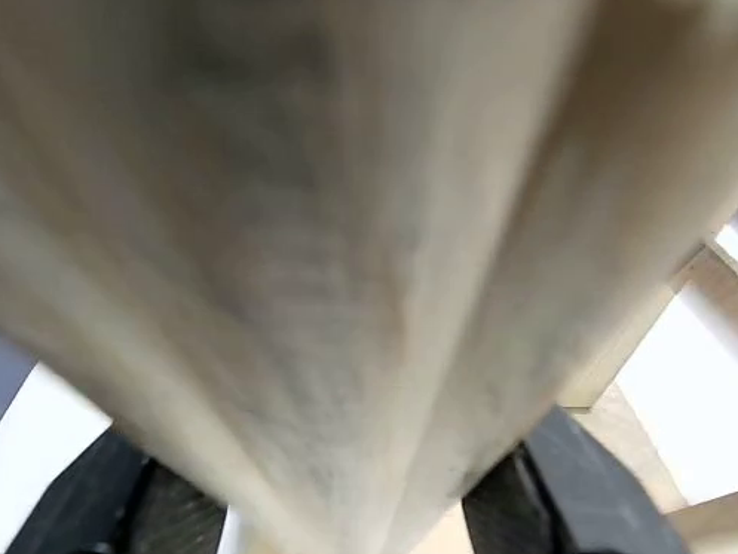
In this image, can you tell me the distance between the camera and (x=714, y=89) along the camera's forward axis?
4.0 cm

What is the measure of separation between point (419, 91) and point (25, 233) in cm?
3.8

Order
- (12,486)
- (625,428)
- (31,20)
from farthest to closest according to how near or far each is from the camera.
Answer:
(625,428)
(12,486)
(31,20)

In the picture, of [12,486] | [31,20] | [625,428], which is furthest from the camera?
[625,428]

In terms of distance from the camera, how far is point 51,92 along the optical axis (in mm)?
37

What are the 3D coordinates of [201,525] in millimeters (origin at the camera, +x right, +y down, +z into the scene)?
(-27, 40, 68)

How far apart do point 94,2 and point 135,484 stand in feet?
0.178

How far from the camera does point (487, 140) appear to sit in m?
0.041

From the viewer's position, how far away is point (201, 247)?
4.4 cm

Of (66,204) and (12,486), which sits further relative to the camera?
(12,486)

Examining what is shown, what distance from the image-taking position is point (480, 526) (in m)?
0.072

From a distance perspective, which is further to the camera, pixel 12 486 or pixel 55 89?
pixel 12 486

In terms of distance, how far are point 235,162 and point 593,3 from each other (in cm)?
3.0

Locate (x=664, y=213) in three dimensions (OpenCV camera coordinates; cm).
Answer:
(2.8, -0.6, 4.5)

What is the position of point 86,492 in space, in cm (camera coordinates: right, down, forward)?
(-3.8, 2.9, 5.6)

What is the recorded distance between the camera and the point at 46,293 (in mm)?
45

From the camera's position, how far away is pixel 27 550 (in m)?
0.050

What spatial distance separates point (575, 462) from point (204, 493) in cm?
5.6

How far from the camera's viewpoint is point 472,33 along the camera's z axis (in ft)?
0.119

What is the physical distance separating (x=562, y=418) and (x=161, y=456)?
59 millimetres

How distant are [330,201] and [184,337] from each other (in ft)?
0.078

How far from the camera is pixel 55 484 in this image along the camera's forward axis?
0.058 meters

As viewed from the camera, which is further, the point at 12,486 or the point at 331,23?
the point at 12,486
